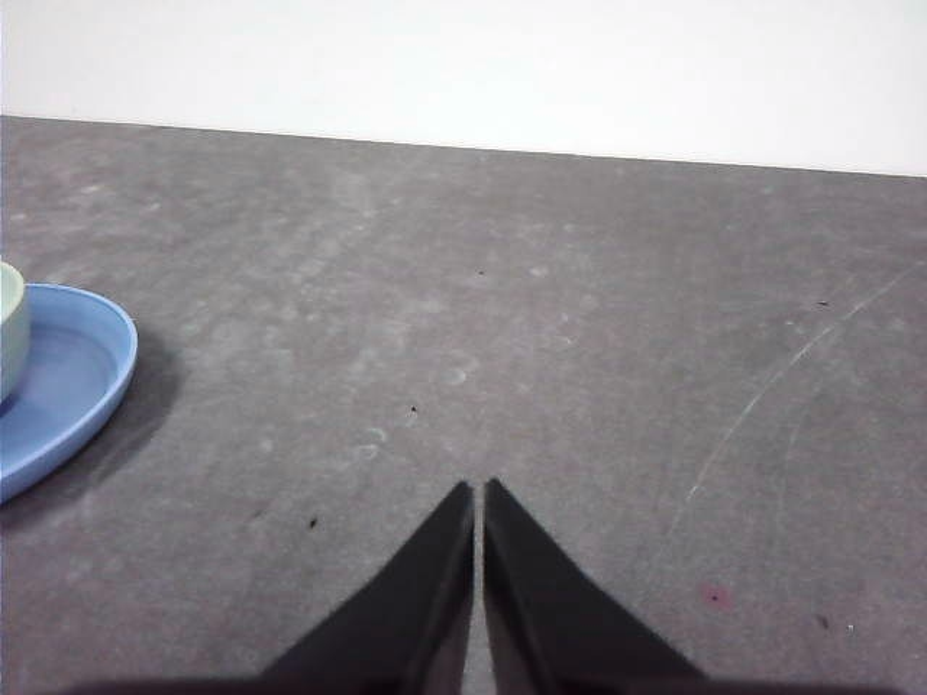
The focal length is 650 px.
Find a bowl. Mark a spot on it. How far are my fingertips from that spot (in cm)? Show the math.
Where the fingertips would meet: at (480, 502), depth ≈ 12.3 cm
Bowl: at (9, 326), depth ≈ 28.6 cm
Ahead = object depth - fingertip depth = 28.6 - 12.3 = 16.3 cm
Right of the fingertips ≈ -20.4 cm
Down from the fingertips ≈ -3.8 cm
Distance = sqrt(ahead^2 + right^2 + down^2) = sqrt(16.3^2 + (-20.4)^2 + (-3.8)^2) = 26.4 cm
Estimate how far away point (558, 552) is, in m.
0.093
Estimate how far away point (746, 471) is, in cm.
29.9
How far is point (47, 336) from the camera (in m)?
0.374
